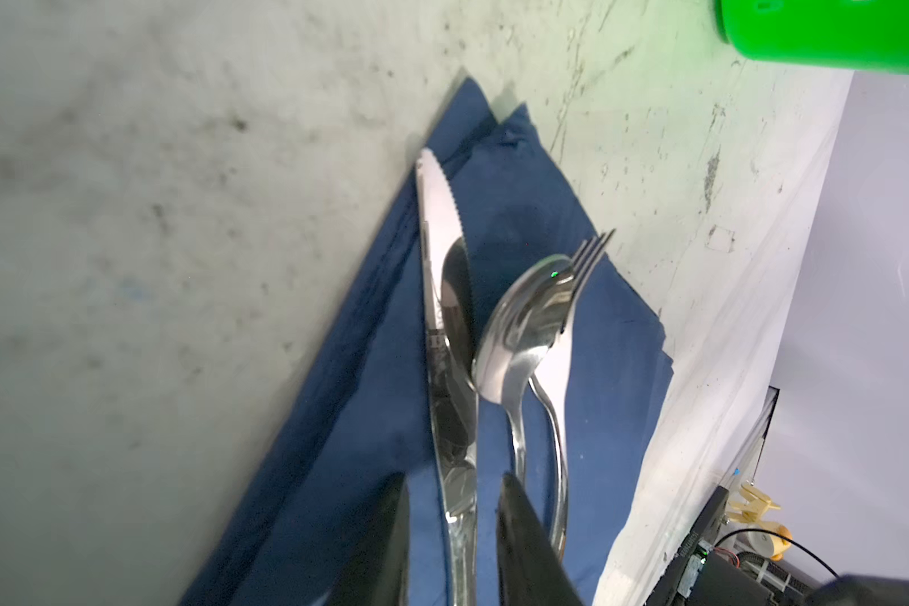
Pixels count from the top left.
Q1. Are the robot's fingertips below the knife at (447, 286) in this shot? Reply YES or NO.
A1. YES.

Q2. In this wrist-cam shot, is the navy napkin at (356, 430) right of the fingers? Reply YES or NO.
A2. NO.

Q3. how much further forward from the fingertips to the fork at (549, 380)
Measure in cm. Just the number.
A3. 3.8

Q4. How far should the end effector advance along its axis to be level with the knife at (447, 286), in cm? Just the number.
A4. 1.6

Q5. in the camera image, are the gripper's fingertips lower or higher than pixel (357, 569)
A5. Higher.

